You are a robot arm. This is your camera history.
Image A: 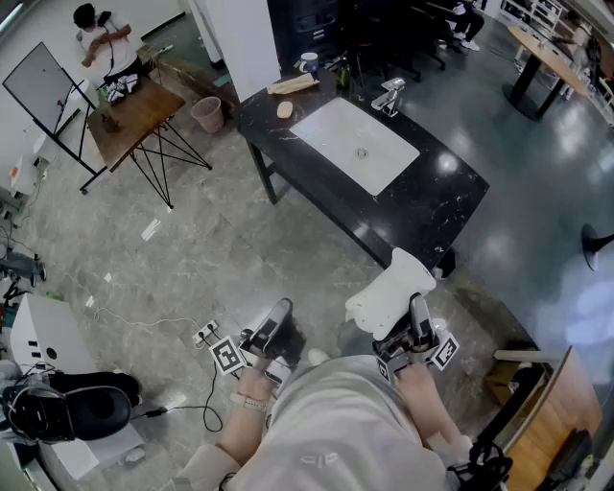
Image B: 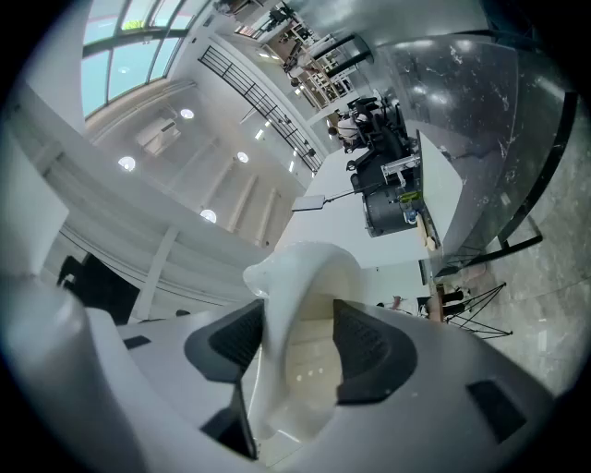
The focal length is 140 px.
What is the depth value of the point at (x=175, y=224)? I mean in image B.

~1.2 metres

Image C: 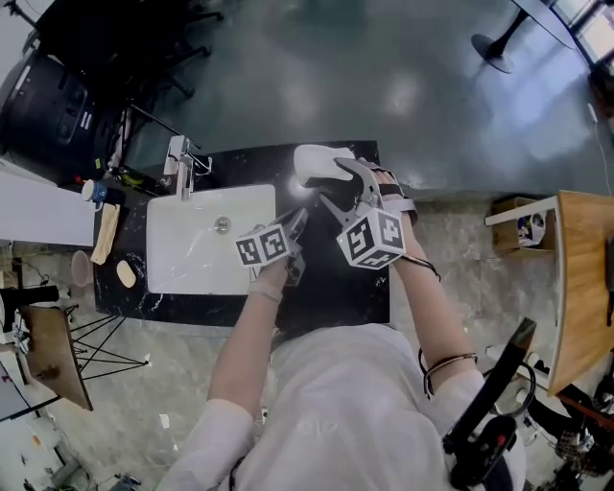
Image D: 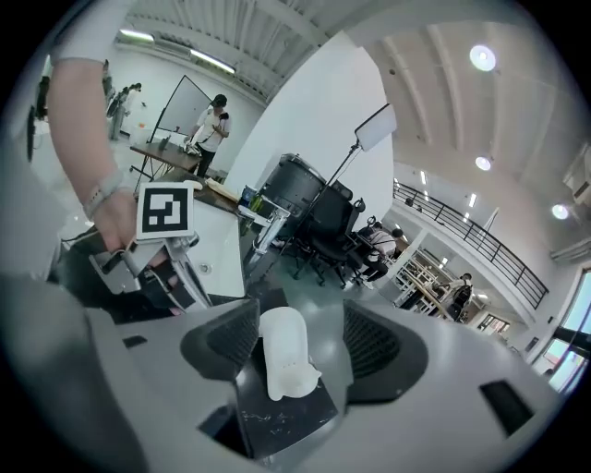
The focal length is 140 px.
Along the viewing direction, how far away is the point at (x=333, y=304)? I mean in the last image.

~1.5 metres

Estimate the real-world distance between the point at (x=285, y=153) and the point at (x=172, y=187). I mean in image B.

~5.2 metres

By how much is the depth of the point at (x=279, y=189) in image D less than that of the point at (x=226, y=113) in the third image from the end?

2.8 metres

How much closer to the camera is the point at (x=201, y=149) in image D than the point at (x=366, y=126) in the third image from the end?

0.3 metres

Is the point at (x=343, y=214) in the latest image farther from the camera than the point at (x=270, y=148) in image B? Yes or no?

No

